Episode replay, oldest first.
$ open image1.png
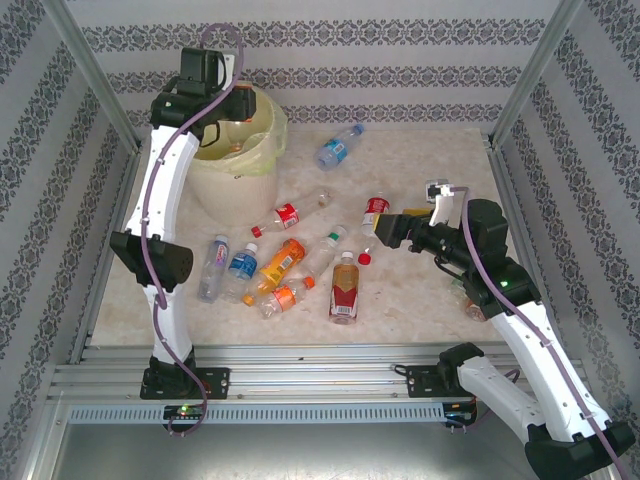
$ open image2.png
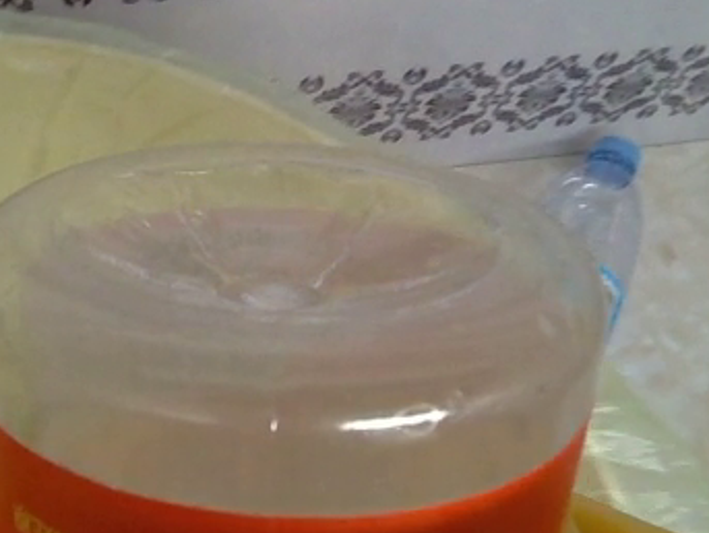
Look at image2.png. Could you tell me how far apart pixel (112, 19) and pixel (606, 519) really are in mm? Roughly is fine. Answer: 337 millimetres
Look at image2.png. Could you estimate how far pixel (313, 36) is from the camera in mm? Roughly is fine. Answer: 407 millimetres
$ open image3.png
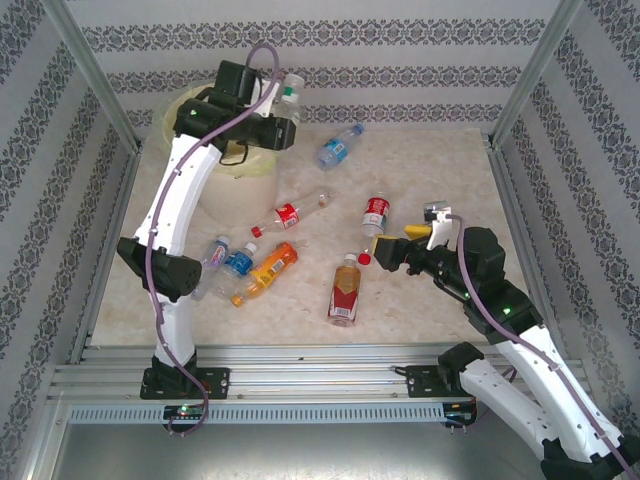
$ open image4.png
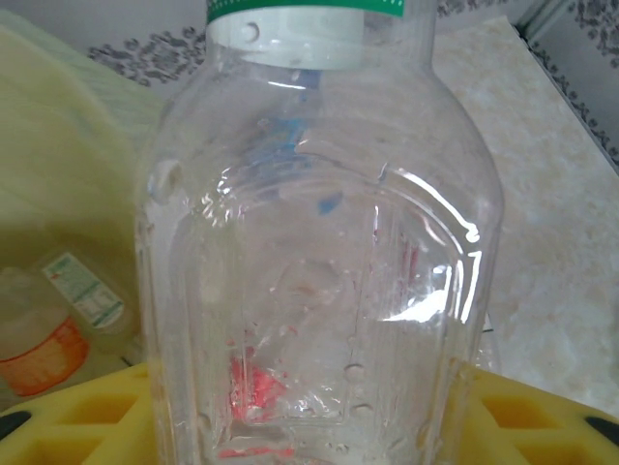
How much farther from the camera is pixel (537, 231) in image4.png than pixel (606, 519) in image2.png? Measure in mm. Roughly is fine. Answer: 433 millimetres
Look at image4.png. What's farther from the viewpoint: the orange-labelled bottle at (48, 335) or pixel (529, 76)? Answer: Pixel (529, 76)
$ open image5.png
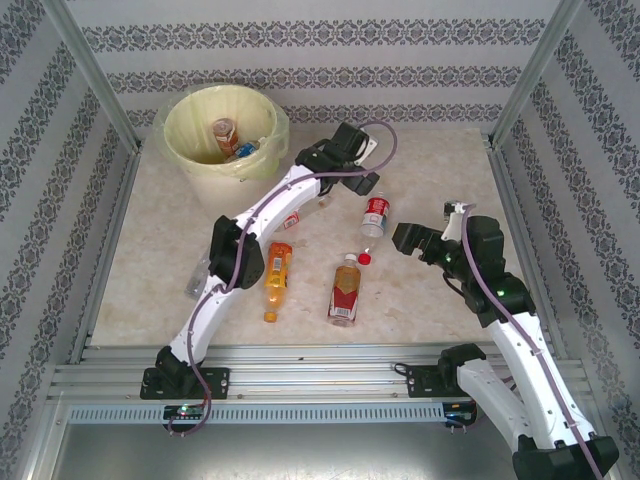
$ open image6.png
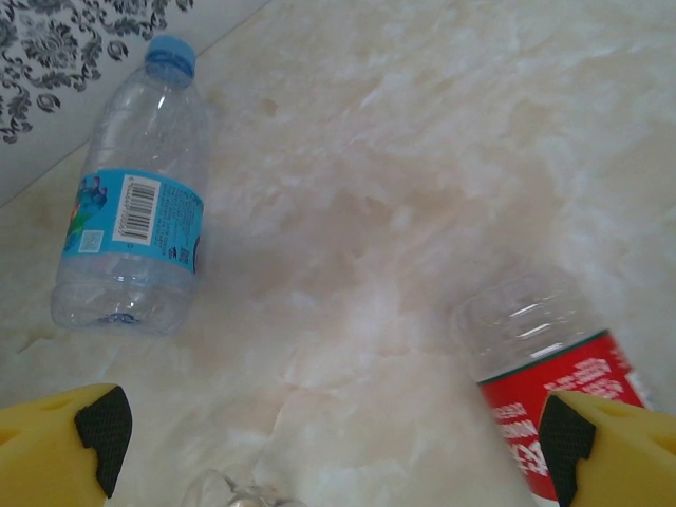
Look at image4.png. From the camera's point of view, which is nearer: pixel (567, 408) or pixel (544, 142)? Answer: Pixel (567, 408)
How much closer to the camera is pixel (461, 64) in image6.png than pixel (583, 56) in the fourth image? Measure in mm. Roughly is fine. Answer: 345 millimetres
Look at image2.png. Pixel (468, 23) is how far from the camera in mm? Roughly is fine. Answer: 431 millimetres
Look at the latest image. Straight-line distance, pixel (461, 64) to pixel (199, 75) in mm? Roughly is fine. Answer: 196 millimetres
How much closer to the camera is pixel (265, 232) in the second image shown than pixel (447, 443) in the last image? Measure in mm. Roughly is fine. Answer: 128 millimetres
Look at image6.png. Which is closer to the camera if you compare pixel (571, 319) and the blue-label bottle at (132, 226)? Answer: Pixel (571, 319)
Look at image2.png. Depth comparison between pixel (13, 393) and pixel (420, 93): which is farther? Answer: Pixel (420, 93)
